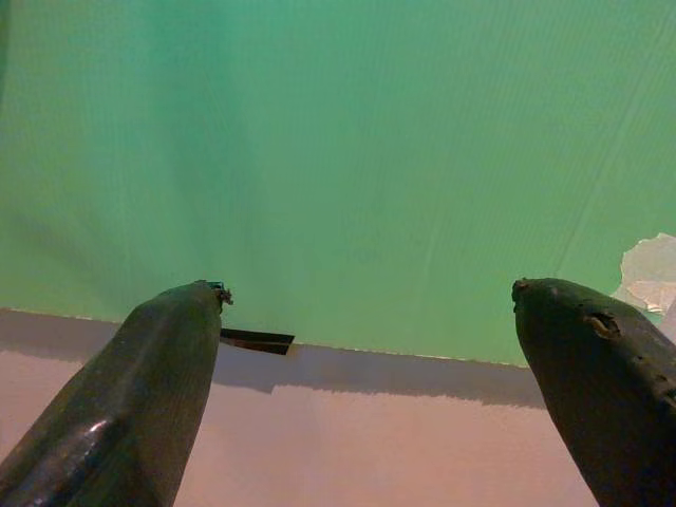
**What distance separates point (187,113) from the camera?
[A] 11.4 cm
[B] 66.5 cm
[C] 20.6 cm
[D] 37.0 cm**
C

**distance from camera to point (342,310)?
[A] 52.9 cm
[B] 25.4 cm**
B

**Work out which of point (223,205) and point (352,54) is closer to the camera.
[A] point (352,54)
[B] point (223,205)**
A

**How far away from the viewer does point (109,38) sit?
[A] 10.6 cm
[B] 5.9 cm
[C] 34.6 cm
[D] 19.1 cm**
D

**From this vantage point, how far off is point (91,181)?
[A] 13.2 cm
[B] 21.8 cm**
B

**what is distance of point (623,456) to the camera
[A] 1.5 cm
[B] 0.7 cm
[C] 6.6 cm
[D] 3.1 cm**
C

